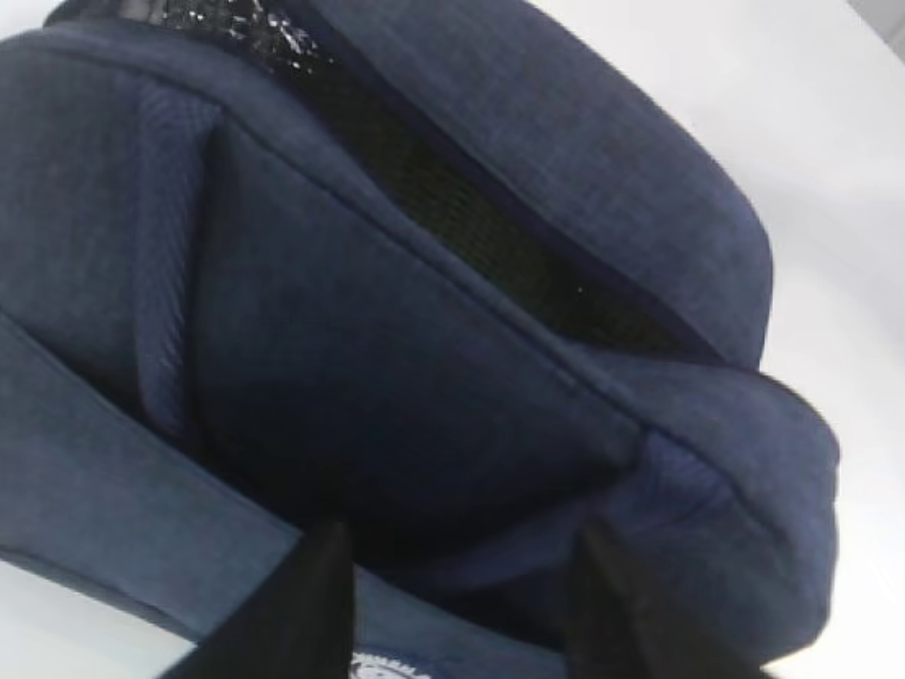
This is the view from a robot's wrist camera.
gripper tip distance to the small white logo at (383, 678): 109 millimeters
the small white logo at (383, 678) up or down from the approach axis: down
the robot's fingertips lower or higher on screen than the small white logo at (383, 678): higher
